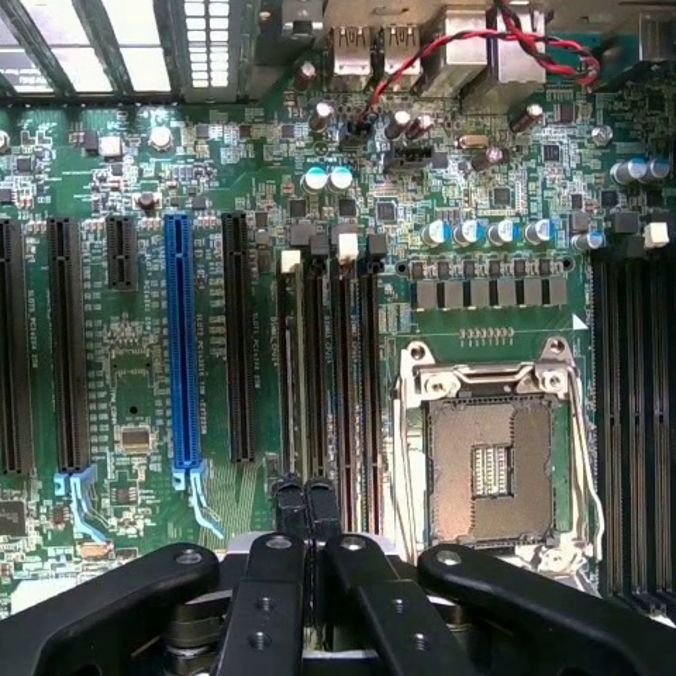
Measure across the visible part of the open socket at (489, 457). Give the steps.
Actual span ≈ 7.8 cm
Edges: (393, 460), (587, 454)
Span in pixels = √((587 − 393)² + (460 − 454)²) = 194 px
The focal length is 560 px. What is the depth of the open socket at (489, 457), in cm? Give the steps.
Depth = focal length × actual span / span in pixels = 560 × 7.8 / 194 = 22.5 cm
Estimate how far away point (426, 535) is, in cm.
21.2
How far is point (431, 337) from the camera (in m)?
0.21
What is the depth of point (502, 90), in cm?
18.9
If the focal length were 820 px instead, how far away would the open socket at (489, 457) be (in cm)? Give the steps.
Depth = focal length × actual span / span in pixels = 820 × 7.8 / 194 = 33.0 cm
